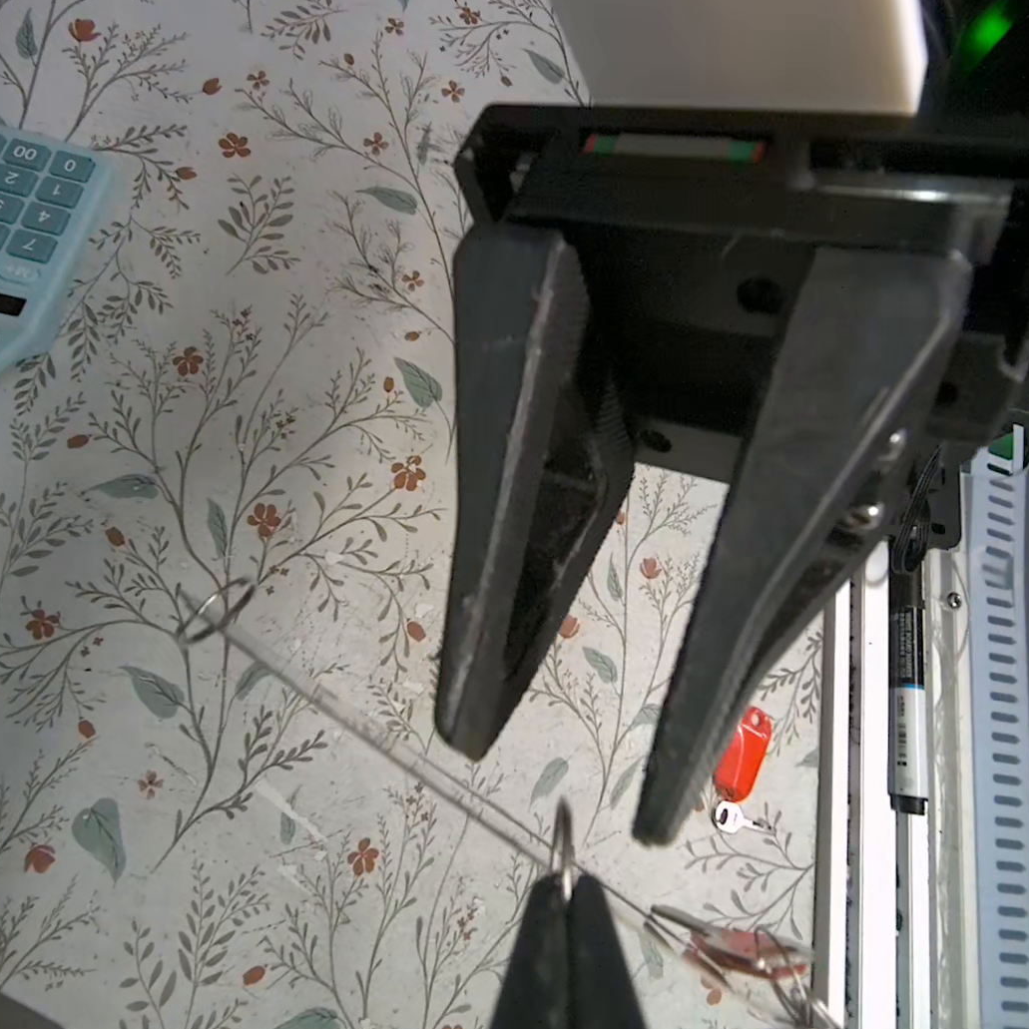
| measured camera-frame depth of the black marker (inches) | 15 |
